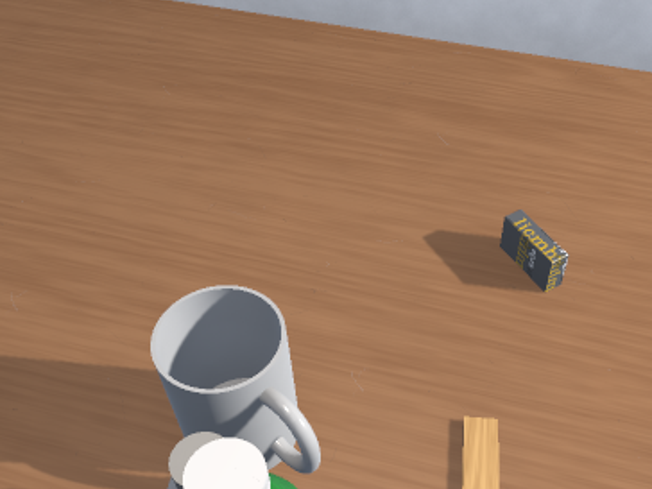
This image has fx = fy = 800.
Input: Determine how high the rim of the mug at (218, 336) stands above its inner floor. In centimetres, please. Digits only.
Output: 8.8
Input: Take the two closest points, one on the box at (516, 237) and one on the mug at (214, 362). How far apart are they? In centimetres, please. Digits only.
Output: 19.1
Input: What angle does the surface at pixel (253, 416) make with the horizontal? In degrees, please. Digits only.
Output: 90
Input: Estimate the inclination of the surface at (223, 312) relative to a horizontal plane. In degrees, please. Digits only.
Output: 90
